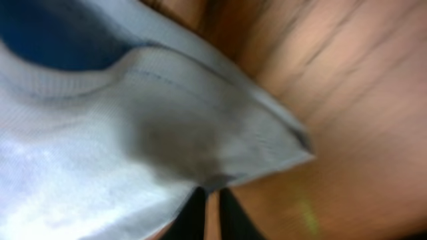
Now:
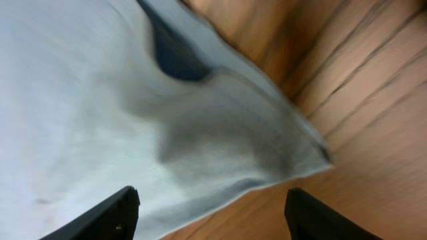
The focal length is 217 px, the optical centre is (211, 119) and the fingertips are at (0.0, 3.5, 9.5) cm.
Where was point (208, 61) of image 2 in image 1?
[129, 36]
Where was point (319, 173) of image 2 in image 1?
[296, 164]
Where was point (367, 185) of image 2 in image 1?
[362, 163]
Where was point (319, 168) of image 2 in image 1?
[295, 158]
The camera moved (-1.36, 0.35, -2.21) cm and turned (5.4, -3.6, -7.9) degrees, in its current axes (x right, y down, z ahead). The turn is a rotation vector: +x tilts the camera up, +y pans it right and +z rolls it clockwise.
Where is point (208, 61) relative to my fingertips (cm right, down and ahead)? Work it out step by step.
In image 1: (129, 36)
Lens distortion: small
Without the rotation = (129, 36) rotated by (-5.4, 3.6, 7.9) degrees = (157, 51)
Parallax in x = 157 − 208 = -51 px
Pixels from centre = 157 − 211 = -54 px
Depth = (focal length × move right − pixels from centre × move ahead) / parallax = (217 × (-1.36) − (-54) × (-2.21)) / (-51) = (-295.12 − 119.34) / (-51) = -414.46 / (-51) = 8.1 cm
Right of the camera = (x − centre x) × depth / focal length = (208 − 211) × 8.1 / 217 = -0.1 cm
Down from the camera = (y − centre y) × depth / focal length = (61 − 119) × 8.1 / 217 = -2.2 cm
Offset = (right, down, depth) − fingertips = (-0.1, -2.2, 8.1) − (0.0, 3.5, 9.5) = (-0.1, -5.7, -1.4) cm
Between the fingers? no
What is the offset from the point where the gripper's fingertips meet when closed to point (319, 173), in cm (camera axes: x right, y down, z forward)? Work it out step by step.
In image 1: (296, 164)
Lens distortion: small
Without the rotation = (296, 164) rotated by (-5.4, 3.6, 7.9) degrees = (306, 200)
Parallax in y = 200 − 173 = 27 px
Pixels from centre = 200 − 119 = 81 px
Depth = (focal length × move down − pixels from centre × move ahead) / parallax = (217 × 0.35 − 81 × (-2.21)) / 27 = (75.95 − (-179.01)) / 27 = 254.96 / 27 = 9.4 cm
Right of the camera = (x − centre x) × depth / focal length = (319 − 211) × 9.4 / 217 = 4.7 cm
Down from the camera = (y − centre y) × depth / focal length = (173 − 119) × 9.4 / 217 = 2.3 cm
Offset = (right, down, depth) − fingertips = (4.7, 2.3, 9.4) − (0.0, 3.5, 9.5) = (4.7, -1.2, -0.1) cm
Between the fingers? maybe
